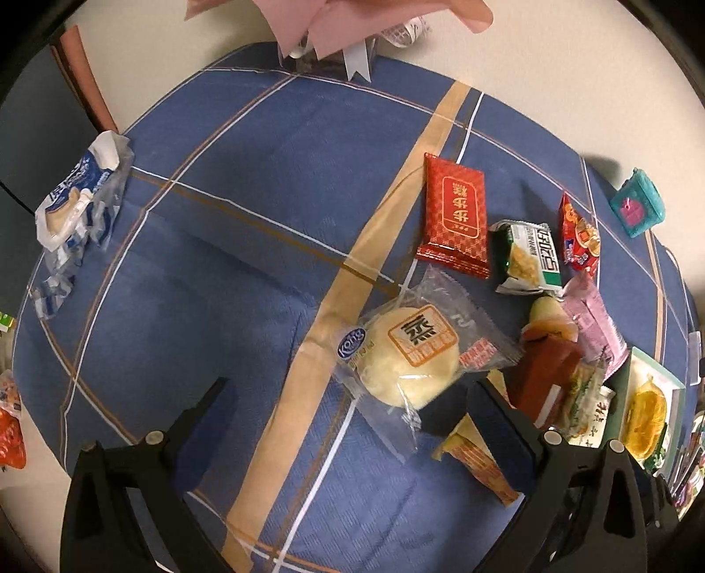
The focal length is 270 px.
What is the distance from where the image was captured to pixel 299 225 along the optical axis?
0.19 m

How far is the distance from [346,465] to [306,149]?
25.5 cm

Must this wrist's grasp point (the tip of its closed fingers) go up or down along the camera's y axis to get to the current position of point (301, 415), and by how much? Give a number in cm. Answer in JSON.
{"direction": "down", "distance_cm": 3.5}

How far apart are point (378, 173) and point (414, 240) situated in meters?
0.07

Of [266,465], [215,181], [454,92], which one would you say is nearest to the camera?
[266,465]

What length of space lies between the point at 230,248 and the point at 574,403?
26.8 centimetres

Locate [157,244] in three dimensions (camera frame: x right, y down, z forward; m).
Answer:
(-0.163, -0.049, 0.182)

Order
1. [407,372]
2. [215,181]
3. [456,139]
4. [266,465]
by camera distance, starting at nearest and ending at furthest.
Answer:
[407,372] < [266,465] < [215,181] < [456,139]

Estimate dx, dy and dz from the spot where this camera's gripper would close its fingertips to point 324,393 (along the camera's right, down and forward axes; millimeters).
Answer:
(-17, 22, 30)

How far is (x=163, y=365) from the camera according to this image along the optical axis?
0.514ft

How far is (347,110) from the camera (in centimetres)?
23.9

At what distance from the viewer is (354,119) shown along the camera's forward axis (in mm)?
235

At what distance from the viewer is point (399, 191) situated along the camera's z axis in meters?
0.21

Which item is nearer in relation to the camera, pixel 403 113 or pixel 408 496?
pixel 408 496

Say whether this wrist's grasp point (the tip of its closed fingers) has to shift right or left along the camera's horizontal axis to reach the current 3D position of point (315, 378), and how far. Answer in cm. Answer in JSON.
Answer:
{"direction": "left", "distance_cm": 2.2}

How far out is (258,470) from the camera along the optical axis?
143mm

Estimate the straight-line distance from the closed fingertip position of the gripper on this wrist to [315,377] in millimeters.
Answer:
42

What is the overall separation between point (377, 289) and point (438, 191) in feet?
0.33

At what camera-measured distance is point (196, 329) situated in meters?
0.17

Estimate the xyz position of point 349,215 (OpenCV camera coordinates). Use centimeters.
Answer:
(-0.2, -6.6, 19.8)

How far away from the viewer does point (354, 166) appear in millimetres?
213

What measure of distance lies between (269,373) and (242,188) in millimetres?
151

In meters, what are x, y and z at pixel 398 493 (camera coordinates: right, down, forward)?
(0.031, 0.126, 0.145)

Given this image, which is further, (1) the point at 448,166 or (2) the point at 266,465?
(1) the point at 448,166

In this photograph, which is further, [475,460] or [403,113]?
[403,113]

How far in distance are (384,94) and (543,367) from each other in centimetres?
32.5

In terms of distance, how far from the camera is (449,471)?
0.494 feet
